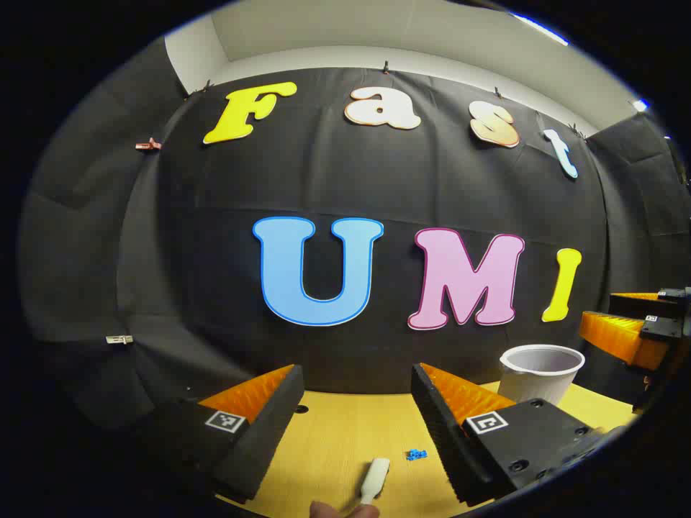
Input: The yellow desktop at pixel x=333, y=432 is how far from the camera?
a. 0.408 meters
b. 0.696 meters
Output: a.
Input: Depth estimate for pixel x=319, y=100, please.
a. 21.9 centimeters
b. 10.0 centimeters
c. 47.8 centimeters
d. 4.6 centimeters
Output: c.
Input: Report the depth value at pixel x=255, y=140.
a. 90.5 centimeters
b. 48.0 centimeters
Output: b.
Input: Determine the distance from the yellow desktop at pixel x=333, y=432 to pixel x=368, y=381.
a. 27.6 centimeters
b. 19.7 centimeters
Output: b.
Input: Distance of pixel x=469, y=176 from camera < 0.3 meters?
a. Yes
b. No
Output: b.
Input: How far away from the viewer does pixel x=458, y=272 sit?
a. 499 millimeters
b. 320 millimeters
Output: a.
